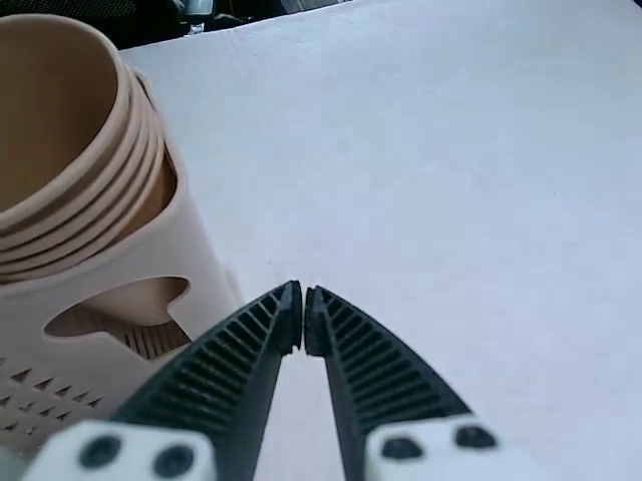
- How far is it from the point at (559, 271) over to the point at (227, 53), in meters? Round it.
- 0.32 m
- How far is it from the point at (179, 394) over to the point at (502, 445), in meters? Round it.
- 0.06 m
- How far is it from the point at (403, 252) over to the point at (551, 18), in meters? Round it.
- 0.29 m
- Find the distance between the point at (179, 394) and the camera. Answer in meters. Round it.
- 0.09 m
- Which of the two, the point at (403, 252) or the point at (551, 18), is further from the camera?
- the point at (551, 18)
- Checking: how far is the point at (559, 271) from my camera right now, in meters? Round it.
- 0.29 m
